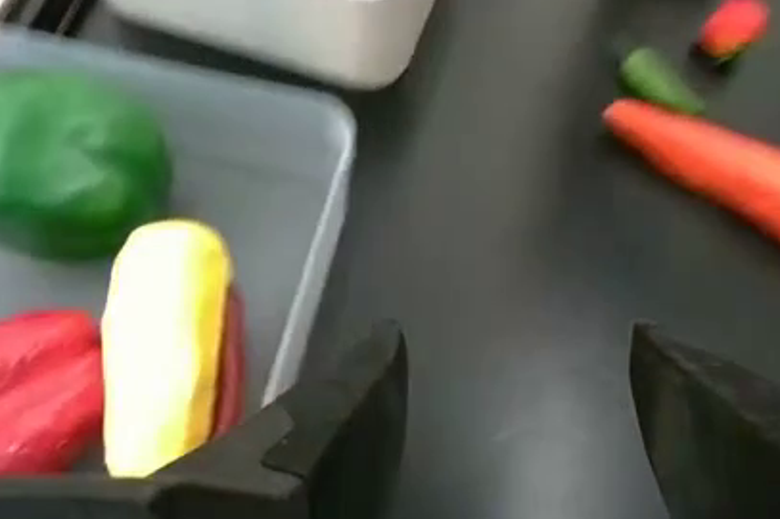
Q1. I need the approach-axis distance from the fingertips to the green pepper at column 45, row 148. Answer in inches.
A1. 5.5 inches

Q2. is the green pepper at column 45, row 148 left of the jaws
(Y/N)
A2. Y

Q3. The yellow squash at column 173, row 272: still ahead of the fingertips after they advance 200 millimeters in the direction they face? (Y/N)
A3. N

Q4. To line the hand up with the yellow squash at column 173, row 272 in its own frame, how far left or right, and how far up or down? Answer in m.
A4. Left by 0.116 meters / down by 0.032 meters

